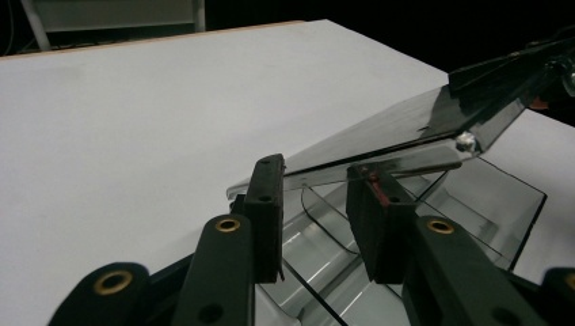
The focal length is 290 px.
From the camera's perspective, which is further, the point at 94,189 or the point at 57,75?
the point at 57,75

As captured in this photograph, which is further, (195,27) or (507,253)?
(195,27)

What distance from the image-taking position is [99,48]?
0.368m

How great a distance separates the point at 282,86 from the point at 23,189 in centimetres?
26.6

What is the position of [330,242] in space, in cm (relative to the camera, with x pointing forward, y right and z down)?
(19.9, 3.0, 5.4)

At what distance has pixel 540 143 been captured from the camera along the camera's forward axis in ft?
1.184

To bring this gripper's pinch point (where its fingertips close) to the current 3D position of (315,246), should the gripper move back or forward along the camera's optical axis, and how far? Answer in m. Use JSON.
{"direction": "forward", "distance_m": 0.082}

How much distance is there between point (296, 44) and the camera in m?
0.487

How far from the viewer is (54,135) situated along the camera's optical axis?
0.780ft

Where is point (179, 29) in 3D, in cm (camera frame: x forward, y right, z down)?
(153.1, -55.8, -69.8)

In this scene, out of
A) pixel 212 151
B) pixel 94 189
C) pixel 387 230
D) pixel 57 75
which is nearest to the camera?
pixel 387 230

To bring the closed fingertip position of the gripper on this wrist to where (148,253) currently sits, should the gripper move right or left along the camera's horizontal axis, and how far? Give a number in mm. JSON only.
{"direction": "left", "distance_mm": 93}

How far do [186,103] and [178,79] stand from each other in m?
0.055

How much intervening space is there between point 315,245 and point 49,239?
161 mm

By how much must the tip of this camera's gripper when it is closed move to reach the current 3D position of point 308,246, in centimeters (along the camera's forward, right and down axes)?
(8.1, 0.4, 4.9)

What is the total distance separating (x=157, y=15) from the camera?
141.1 cm

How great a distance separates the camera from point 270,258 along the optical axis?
74 mm

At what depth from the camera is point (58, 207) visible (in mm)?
189

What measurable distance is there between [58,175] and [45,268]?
0.074 m

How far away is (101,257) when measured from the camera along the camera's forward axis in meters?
0.169

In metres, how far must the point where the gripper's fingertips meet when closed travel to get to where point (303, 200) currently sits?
0.112

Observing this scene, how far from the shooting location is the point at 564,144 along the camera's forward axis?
0.370 metres

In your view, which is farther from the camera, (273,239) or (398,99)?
(398,99)

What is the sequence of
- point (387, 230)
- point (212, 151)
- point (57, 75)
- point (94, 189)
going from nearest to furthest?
point (387, 230), point (94, 189), point (212, 151), point (57, 75)

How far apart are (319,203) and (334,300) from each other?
0.073 metres

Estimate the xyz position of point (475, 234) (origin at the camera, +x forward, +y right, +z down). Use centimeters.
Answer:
(22.5, 14.6, 5.6)

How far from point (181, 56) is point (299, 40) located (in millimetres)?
213
